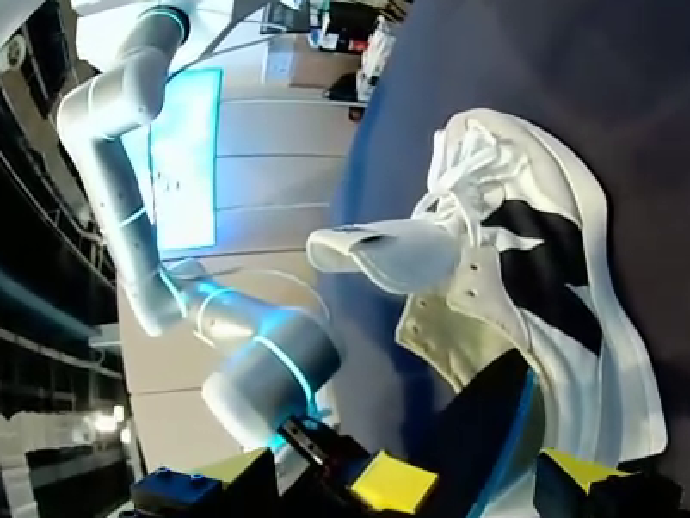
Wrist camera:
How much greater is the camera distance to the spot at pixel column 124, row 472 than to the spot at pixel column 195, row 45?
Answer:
161.4 in
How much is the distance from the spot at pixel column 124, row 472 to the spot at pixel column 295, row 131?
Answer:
241.1 in
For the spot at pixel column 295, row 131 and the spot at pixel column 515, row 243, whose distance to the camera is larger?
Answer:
the spot at pixel column 295, row 131
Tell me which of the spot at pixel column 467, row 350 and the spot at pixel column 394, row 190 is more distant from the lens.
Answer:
the spot at pixel column 394, row 190
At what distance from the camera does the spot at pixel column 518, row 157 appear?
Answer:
7.9 in
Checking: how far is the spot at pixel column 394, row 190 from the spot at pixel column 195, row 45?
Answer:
22.9 in
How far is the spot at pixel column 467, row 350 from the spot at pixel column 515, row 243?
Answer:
2.6 in
